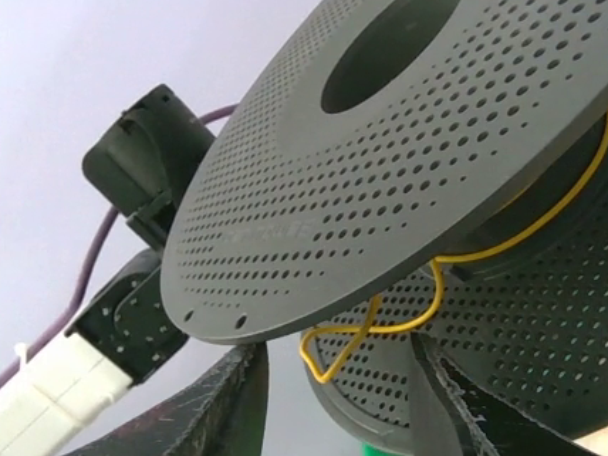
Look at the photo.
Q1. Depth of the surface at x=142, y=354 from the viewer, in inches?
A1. 15.1

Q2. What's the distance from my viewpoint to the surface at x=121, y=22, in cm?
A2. 79.9

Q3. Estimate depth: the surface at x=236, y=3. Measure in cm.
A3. 83.0

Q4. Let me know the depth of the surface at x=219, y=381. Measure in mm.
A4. 108

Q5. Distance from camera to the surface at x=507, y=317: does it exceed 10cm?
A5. Yes.

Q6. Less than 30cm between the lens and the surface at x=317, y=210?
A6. Yes.

